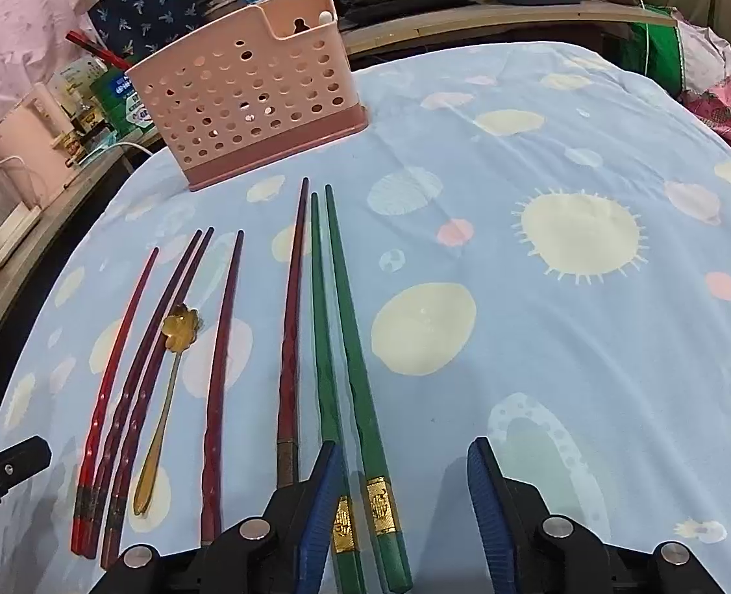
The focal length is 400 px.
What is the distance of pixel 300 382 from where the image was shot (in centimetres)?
16.9

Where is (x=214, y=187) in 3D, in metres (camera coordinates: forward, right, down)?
(0.350, -0.142, -0.105)

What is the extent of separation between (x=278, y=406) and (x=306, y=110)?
0.264 metres

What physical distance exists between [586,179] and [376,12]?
746 mm

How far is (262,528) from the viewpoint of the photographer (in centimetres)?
7.2

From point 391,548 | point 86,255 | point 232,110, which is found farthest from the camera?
point 86,255

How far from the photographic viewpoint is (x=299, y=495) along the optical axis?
0.088m

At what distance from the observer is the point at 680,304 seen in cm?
13.2

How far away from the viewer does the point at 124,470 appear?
0.546 feet

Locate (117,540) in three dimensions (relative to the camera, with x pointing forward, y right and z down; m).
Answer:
(0.140, -0.125, 0.110)

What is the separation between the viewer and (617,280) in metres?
0.151

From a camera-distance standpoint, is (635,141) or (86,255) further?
(86,255)

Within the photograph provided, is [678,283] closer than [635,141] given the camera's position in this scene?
Yes

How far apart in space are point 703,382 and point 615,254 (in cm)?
7.4

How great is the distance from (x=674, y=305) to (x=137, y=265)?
368 mm

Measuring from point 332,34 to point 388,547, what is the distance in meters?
0.344

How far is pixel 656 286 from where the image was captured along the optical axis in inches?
5.60

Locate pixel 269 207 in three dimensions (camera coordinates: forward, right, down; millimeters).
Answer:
(281, -70, -65)

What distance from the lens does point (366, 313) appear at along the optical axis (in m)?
0.182

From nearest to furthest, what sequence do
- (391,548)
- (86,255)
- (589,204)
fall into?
1. (391,548)
2. (589,204)
3. (86,255)

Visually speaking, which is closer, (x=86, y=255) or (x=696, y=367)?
(x=696, y=367)

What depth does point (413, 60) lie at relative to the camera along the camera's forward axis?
1.545 feet

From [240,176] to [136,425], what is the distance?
9.28 inches
